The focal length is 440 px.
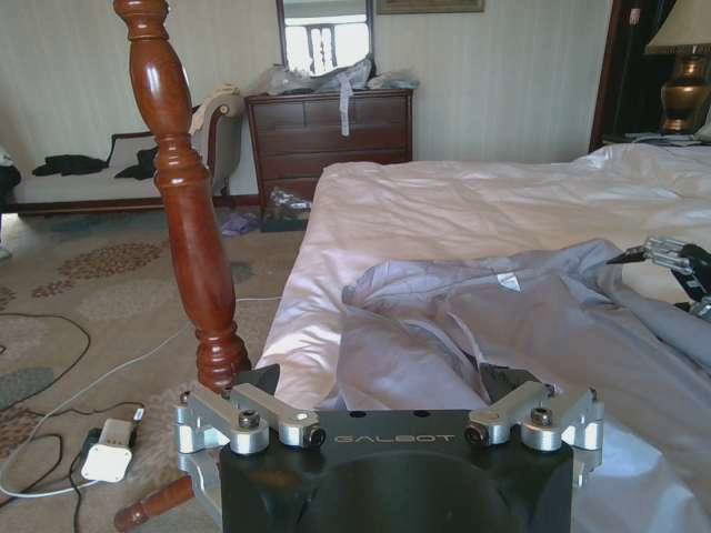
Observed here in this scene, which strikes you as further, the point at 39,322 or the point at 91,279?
the point at 91,279

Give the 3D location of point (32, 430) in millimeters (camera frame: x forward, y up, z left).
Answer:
(1356, -494, 1015)

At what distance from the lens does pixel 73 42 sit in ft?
10.790

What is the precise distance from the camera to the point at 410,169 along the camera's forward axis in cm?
171.2

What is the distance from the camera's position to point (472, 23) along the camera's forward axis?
332.2 centimetres

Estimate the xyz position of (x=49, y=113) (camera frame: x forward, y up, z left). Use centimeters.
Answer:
(348.1, 127.6, 247.3)

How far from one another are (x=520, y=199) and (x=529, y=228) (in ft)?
0.903

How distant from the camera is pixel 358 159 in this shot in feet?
10.525

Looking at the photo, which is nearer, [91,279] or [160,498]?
[160,498]

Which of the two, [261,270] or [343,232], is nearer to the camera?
[343,232]

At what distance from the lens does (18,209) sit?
3.031m

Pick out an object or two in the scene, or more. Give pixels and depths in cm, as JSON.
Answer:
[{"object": "small white label", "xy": [508, 283], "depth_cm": 66.4}]

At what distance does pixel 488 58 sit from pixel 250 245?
2.370m

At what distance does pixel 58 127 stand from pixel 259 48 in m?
1.775

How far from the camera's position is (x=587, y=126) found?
3.655 metres

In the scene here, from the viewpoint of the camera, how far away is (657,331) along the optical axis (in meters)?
0.549

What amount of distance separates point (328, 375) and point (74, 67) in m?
3.932

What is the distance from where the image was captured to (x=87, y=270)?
8.414ft
